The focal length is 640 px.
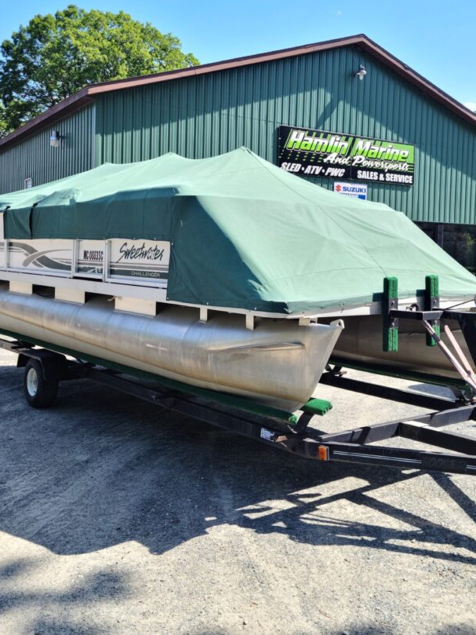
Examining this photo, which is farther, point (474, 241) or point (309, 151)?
point (474, 241)

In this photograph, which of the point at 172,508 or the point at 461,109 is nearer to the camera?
the point at 172,508

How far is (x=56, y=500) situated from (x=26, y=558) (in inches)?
32.5

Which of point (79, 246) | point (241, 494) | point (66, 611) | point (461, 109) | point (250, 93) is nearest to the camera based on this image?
point (66, 611)

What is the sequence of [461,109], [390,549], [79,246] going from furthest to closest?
[461,109], [79,246], [390,549]

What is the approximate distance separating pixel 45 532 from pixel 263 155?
479 inches

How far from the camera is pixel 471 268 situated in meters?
19.1

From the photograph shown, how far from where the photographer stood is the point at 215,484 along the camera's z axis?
5.12 meters

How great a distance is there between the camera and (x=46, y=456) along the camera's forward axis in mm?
5798

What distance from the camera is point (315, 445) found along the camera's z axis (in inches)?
170

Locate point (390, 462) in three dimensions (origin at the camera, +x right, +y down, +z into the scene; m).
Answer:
(1.02, 0.96, 4.28)

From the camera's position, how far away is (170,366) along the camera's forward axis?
5.20 metres

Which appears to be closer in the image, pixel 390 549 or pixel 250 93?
pixel 390 549

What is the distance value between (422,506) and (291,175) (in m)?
3.47

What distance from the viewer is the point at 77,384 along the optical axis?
870 cm

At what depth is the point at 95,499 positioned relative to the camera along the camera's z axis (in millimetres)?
4836

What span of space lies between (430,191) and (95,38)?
3051 cm

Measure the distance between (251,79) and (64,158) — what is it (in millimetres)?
4728

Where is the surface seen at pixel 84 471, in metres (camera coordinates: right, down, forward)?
(-1.28, 1.28, 5.42)

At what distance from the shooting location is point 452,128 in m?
18.5

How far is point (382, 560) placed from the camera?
4.00 m

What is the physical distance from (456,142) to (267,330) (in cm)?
1640

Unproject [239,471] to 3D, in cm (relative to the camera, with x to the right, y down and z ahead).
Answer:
(1, 128, 541)
